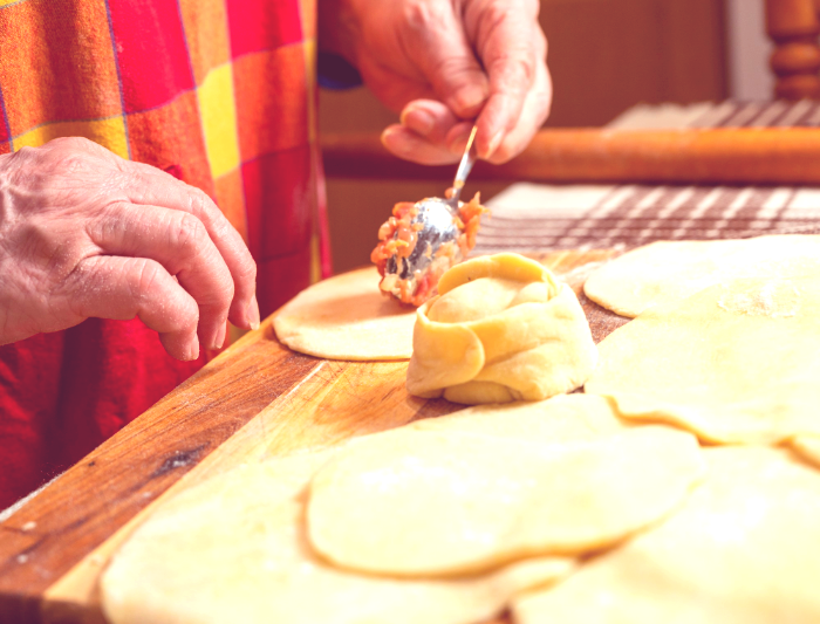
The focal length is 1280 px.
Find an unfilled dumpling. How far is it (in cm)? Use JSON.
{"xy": [490, 496], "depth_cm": 38.6}
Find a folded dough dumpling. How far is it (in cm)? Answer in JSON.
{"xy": [499, 334], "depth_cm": 44.5}
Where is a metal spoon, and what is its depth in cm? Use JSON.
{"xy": [435, 224], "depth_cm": 55.1}
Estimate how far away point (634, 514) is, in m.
0.370
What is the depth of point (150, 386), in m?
0.581
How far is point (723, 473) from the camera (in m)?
0.391
